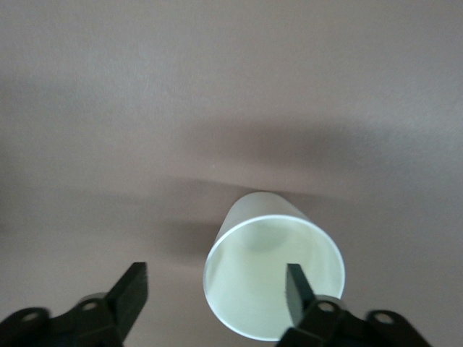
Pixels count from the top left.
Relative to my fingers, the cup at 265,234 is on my right.
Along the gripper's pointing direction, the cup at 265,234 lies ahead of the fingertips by 7 cm.
